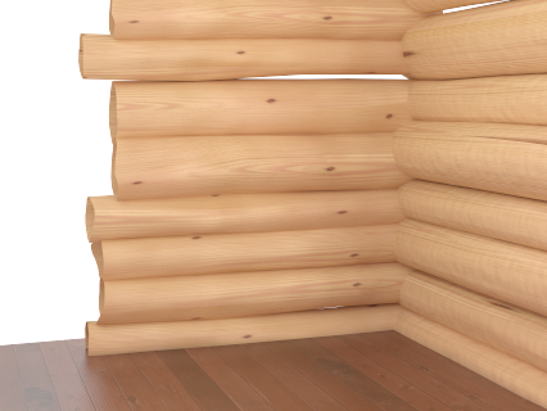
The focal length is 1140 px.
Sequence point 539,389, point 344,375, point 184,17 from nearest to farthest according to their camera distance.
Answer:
point 539,389, point 344,375, point 184,17

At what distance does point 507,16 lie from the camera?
23.2ft

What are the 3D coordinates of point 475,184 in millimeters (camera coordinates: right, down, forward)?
(1346, -138, 7516)

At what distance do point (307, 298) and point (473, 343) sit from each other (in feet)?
5.01

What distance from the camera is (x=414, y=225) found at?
8729 mm

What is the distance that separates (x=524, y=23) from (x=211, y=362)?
3.20 metres

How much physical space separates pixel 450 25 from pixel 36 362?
375cm

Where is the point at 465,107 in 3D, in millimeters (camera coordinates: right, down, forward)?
(1335, -682, 7838)

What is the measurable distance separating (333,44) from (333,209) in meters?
1.27

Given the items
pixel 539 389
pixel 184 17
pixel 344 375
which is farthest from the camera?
pixel 184 17

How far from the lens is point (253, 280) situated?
868 centimetres

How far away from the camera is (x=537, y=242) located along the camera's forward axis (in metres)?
6.73

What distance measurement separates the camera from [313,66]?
28.5ft

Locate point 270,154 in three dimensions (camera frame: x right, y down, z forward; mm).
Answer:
(-22, -380, 8547)

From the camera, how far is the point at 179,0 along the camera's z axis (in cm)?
831

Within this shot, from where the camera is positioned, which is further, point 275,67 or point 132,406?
point 275,67

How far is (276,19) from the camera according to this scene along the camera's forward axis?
8474 mm

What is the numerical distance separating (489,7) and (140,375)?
3397 mm

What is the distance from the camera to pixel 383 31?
8.73 meters

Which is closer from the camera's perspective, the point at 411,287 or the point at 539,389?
the point at 539,389

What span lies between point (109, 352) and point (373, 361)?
1933 mm

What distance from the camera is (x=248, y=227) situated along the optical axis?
28.3ft

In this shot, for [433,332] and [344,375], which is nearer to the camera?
[344,375]
